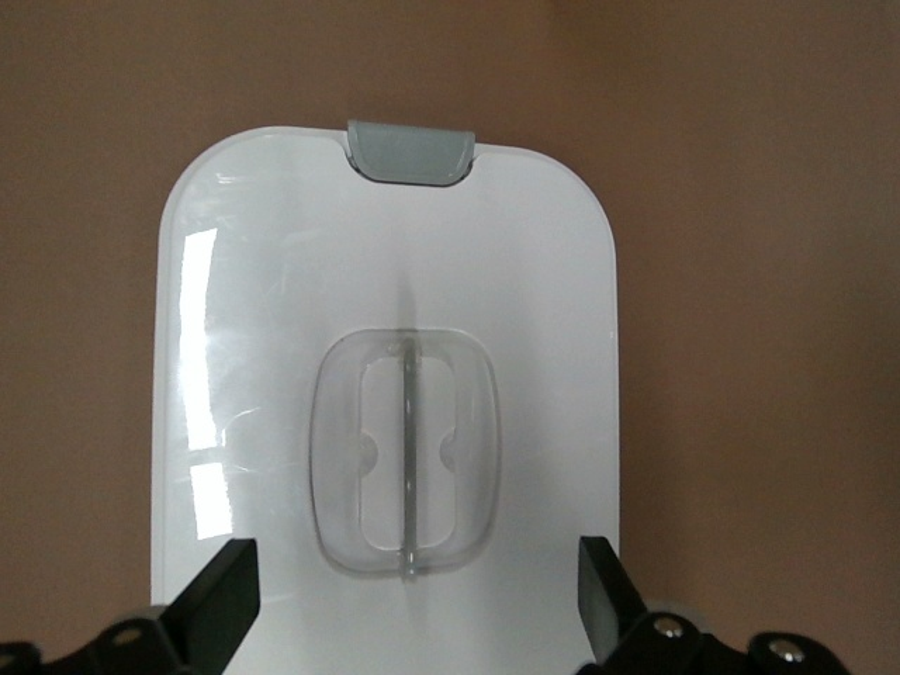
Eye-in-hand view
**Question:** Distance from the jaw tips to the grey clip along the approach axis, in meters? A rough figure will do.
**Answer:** 0.12

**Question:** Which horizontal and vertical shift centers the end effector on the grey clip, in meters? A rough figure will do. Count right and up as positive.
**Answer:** (-0.01, 0.15)

